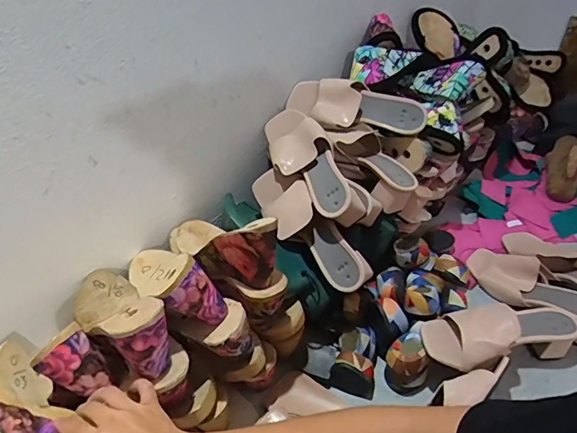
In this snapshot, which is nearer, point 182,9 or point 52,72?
point 52,72

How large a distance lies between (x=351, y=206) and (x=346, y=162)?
0.131m

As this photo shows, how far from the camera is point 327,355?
0.674m

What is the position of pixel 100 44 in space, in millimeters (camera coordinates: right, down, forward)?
(-213, -195, 501)

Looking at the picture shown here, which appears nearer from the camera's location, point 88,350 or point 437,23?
point 88,350

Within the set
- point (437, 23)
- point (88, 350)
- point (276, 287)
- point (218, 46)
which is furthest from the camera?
point (437, 23)

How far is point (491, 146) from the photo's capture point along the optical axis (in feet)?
3.191

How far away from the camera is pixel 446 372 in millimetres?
628

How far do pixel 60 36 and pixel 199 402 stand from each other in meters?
0.434

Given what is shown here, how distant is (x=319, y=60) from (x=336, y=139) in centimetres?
16.4

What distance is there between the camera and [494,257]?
77.3 centimetres

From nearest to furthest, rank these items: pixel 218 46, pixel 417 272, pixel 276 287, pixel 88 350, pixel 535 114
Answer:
pixel 88 350, pixel 276 287, pixel 218 46, pixel 417 272, pixel 535 114

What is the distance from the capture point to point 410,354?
619mm

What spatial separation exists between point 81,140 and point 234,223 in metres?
0.242

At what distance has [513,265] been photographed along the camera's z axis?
2.481 feet

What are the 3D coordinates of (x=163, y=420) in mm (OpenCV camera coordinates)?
(-122, 199, 432)

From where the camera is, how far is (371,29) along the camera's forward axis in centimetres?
82.1

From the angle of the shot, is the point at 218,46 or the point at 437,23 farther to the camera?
the point at 437,23

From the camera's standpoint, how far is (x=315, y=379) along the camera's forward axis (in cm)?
65.6

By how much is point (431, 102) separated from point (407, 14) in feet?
0.717

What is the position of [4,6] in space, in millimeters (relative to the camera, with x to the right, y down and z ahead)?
(-270, -200, 420)

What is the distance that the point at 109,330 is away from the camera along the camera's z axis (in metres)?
0.444

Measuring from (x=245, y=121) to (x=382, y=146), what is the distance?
0.795 feet
